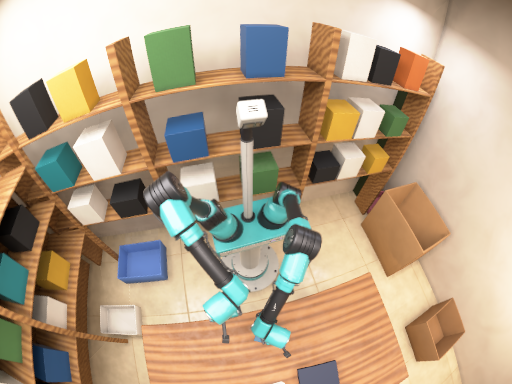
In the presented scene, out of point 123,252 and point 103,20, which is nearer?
point 103,20

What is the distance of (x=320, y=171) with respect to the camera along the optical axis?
4.610ft

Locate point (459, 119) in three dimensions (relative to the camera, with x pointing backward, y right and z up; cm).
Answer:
(-110.8, 179.6, 64.0)

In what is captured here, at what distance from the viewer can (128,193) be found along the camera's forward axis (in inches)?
46.43

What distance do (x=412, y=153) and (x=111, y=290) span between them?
138.04 inches

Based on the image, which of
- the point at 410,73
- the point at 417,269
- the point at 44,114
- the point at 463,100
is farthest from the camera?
the point at 417,269

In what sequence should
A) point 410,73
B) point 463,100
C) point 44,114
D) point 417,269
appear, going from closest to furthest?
point 44,114
point 410,73
point 463,100
point 417,269

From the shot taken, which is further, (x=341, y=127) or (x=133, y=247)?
(x=133, y=247)

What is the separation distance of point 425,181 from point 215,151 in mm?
2097

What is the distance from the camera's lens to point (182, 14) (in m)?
0.745

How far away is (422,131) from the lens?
1.584 metres

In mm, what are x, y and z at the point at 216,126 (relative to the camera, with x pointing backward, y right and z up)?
(-1362, -273, 452)

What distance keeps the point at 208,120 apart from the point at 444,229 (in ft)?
7.774

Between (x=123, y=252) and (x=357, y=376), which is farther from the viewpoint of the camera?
(x=123, y=252)

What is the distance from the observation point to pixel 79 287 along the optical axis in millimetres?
1410

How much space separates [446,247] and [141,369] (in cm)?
314.1

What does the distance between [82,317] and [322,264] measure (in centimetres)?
252.7

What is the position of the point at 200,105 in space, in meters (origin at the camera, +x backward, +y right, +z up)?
(-1.208, -0.354, 0.551)

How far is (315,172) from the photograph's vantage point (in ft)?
4.652

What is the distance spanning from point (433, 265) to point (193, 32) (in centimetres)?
294.7

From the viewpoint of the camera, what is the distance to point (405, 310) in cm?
148.9

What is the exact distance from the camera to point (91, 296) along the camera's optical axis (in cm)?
149.8

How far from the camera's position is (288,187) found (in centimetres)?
108.4
